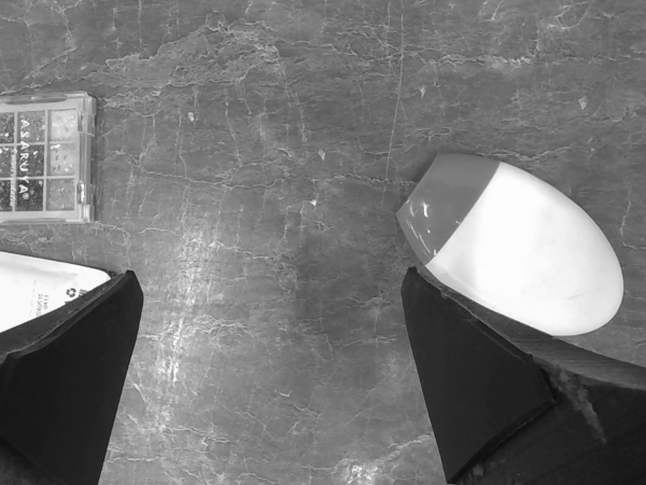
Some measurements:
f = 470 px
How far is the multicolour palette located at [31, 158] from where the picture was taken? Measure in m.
0.257

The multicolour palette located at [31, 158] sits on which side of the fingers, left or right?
left

